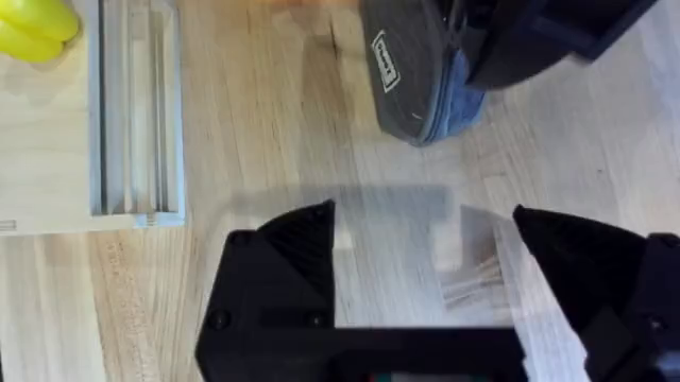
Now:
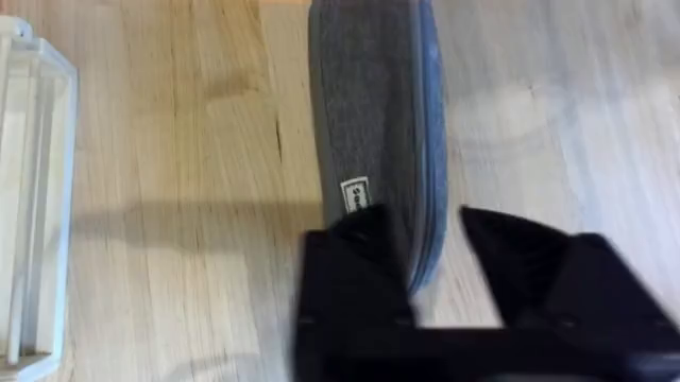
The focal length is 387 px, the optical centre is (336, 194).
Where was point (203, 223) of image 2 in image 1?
[276, 116]
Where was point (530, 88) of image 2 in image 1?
out of view
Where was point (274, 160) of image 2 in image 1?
[330, 59]
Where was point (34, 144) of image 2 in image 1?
[153, 62]
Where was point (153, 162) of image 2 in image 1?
[236, 71]
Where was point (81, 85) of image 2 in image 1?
[181, 17]
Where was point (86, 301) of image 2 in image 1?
[198, 179]
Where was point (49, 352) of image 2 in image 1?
[176, 211]
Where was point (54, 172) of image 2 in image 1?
[168, 83]
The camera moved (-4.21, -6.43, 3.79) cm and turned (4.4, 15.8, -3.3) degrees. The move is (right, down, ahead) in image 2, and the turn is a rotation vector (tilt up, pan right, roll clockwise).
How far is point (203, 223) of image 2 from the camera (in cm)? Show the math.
Match in image 1: (276, 116)
Lens distortion: small
With the camera's turn undone = (276, 116) rotated by (-4.4, -15.8, 3.3) degrees = (165, 135)
Parallax in y = 135 - 223 = -88 px
Pixels from centre = 135 - 194 = -59 px
Depth = (focal length * move down - pixels from centre * move ahead) / parallax = (387 * (-6.43) - (-59) * 3.79) / (-88) = (-2488.41 - (-223.61)) / (-88) = -2264.8 / (-88) = 25.7 cm
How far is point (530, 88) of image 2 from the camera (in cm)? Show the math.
Match in image 1: out of view, so can't triangulate
Depth ~ 32.2 cm
